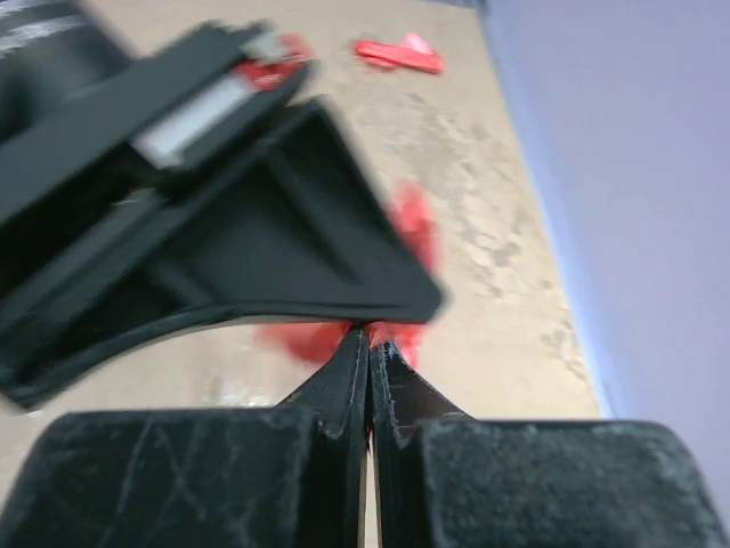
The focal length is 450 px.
Prompt: From the camera, how far is the spot at pixel [240, 494]? Answer in a sentence.
Response: It's roughly 3.0 cm from the lens.

Prompt: the depth at the spot at pixel [468, 98]? Tell me briefly.
Response: 63.2 cm from the camera.

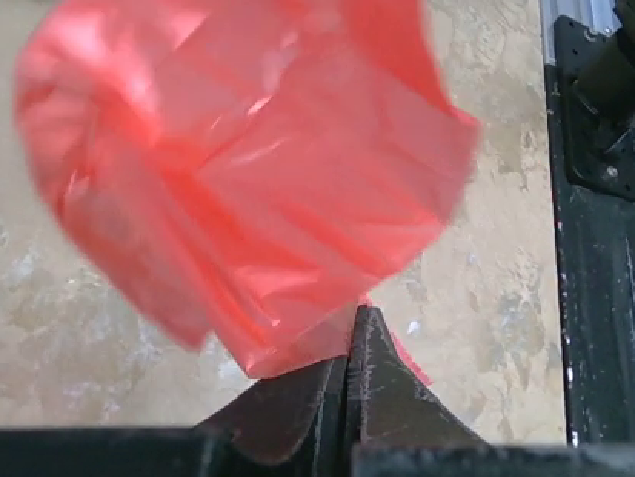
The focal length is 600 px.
Prompt: From the camera, how far is the spot at pixel [54, 360]? Answer in a sentence.
Response: It's roughly 27.9 cm from the lens.

Prompt: the depth at the spot at pixel [614, 168]? Tell me briefly.
Response: 46.9 cm from the camera.

